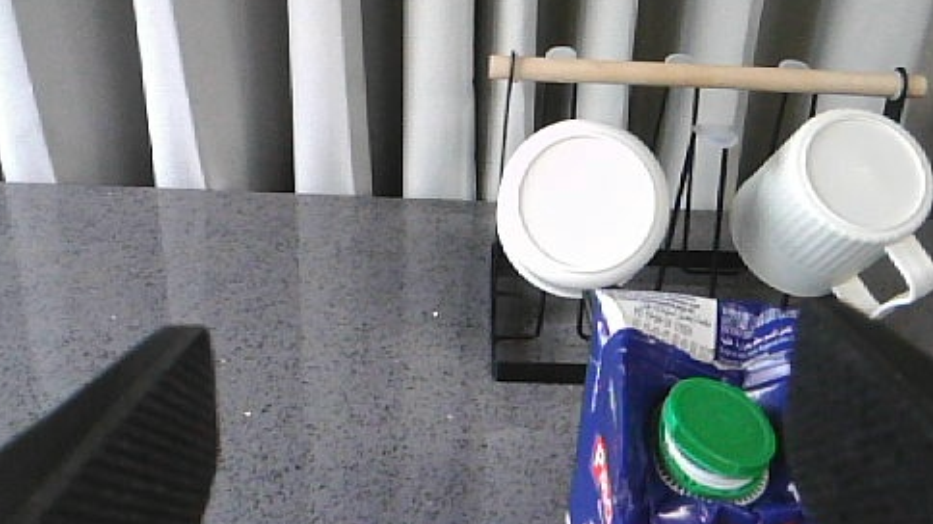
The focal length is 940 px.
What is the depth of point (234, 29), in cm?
68.4
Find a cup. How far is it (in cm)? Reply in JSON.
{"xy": [839, 199], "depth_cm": 47.3}
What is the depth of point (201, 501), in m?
0.10
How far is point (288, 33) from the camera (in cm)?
70.7
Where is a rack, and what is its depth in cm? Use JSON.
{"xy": [527, 353], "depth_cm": 55.8}
